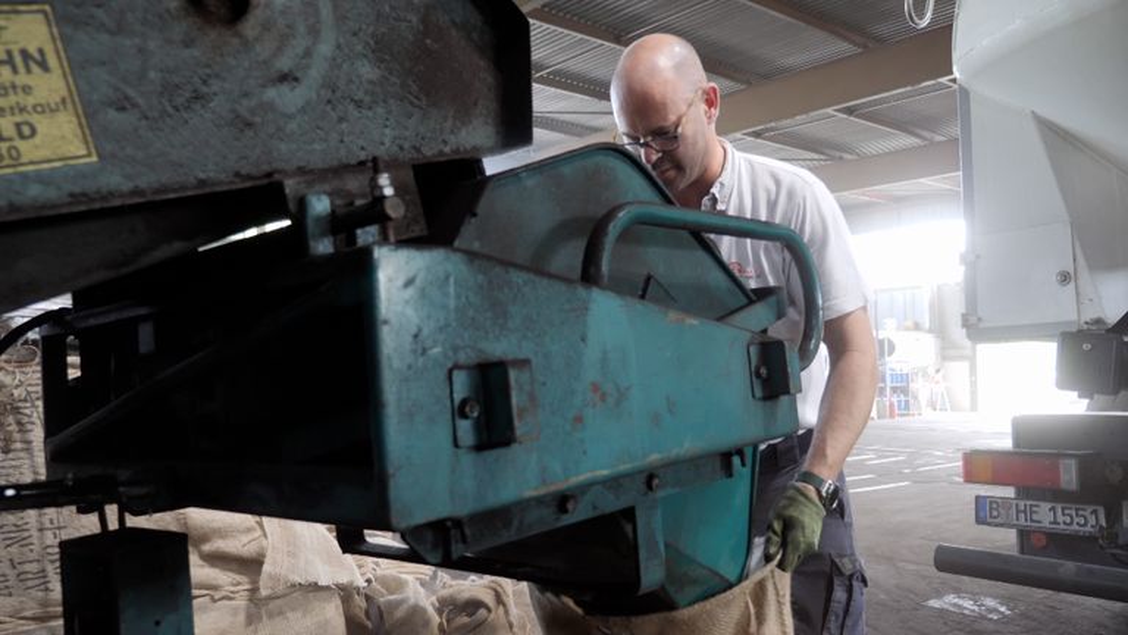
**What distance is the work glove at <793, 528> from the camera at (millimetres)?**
2235 mm

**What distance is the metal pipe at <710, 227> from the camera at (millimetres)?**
1887 mm

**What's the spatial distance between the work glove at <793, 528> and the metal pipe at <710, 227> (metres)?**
0.620 m

